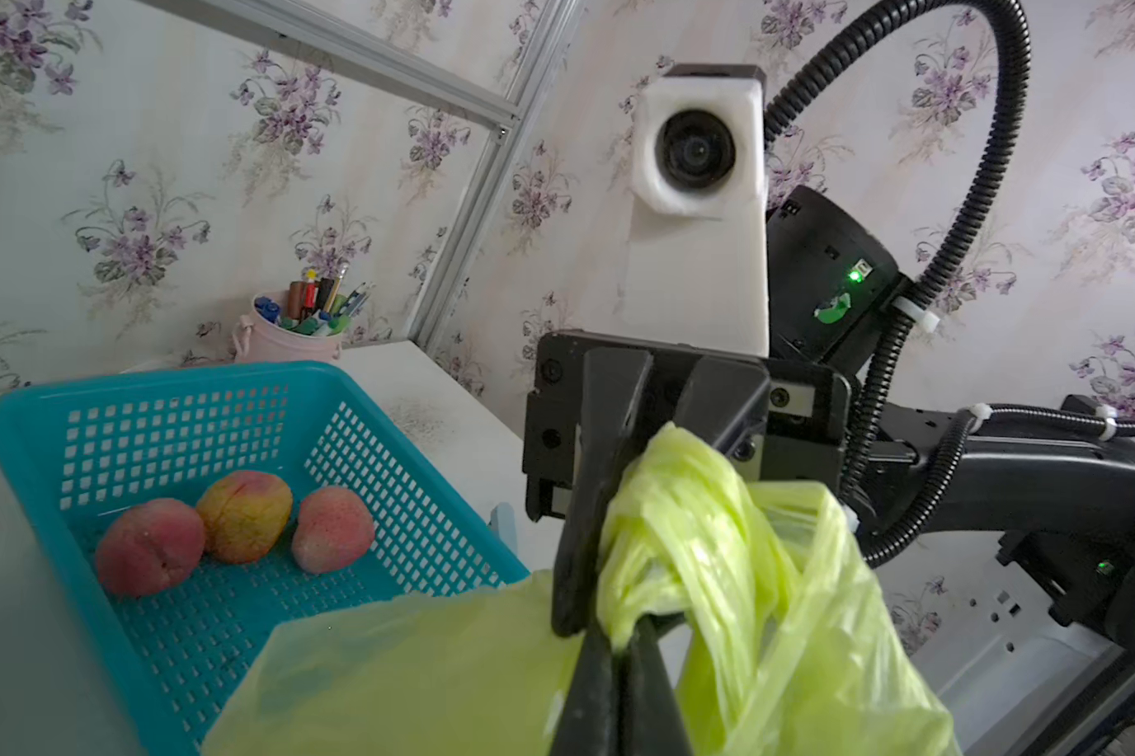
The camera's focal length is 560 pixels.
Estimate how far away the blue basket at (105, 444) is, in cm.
42.4
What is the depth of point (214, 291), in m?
0.650
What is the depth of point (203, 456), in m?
0.501
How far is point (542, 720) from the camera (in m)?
0.099
